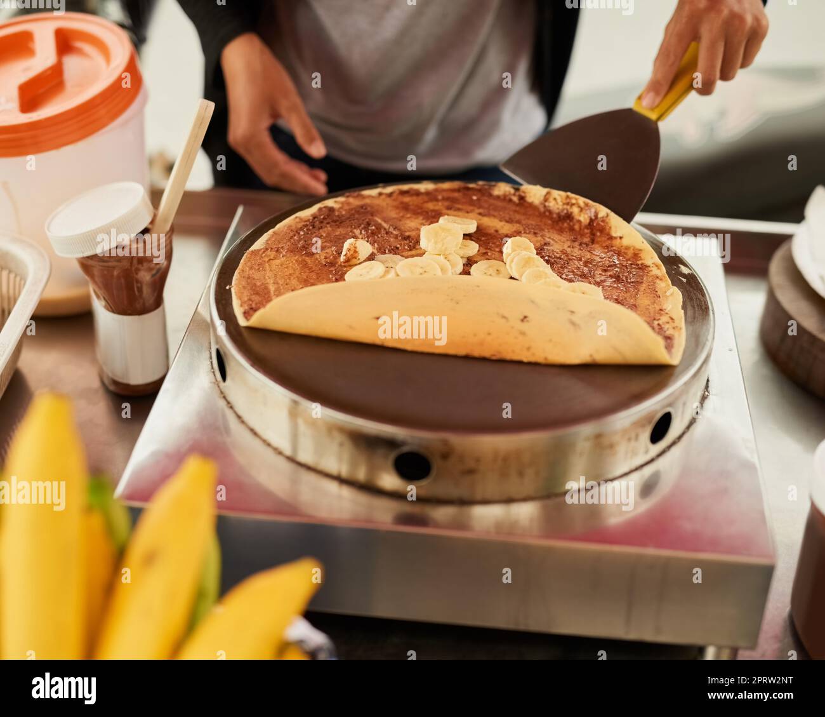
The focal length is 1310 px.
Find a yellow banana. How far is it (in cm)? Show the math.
Location: (161, 568)
Endpoints: (128, 658), (202, 458)
Size in the image = √((202 - 128)² + (658 - 458)²) = 213 px
Real size ≈ 11.7 cm
Distance from the camera = focal length · real size / size in the image = 1310 · 11.7 / 213 = 72.0 cm
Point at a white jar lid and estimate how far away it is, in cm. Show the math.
Location: (99, 219)
Endpoints: (49, 241), (148, 197)
Size in the image = √((148 - 49)² + (241 - 197)²) = 108 px
Real size ≈ 8.7 cm
Distance from the camera = focal length · real size / size in the image = 1310 · 8.7 / 108 = 105.5 cm
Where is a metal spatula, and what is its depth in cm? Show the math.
Location: (605, 151)
Endpoints: (522, 183), (692, 88)
Size in the image = √((692 - 522)² + (183 - 88)²) = 195 px
Real size ≈ 18.0 cm
Distance from the camera = focal length · real size / size in the image = 1310 · 18.0 / 195 = 120.9 cm
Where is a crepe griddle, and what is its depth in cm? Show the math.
Location: (447, 382)
Endpoints: (220, 374), (703, 387)
Size in the image = √((703 - 220)² + (387 - 374)²) = 483 px
Real size ≈ 36.0 cm
Distance from the camera = focal length · real size / size in the image = 1310 · 36.0 / 483 = 97.6 cm
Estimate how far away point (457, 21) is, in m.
1.469
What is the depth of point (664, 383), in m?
0.975
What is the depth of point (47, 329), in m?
1.234
